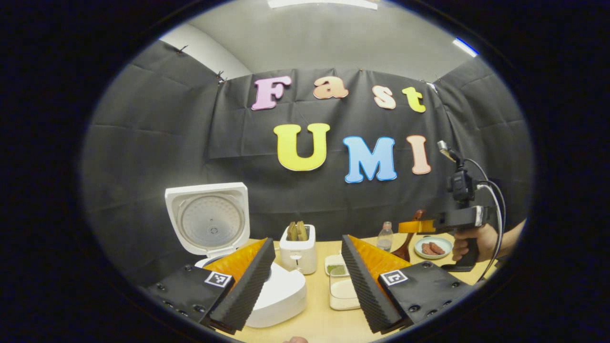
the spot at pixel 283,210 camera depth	35.8 inches
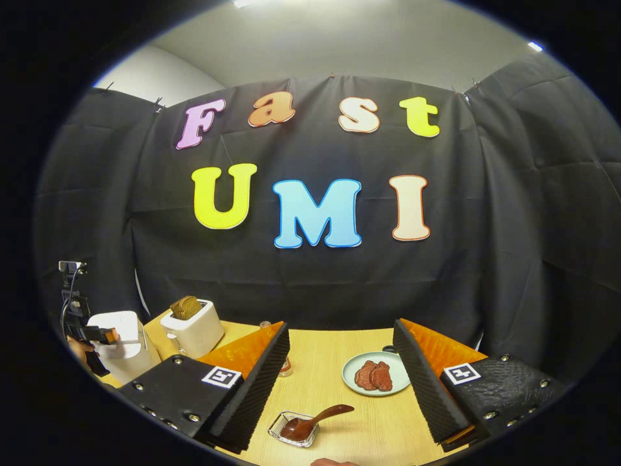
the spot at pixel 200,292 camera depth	33.1 inches
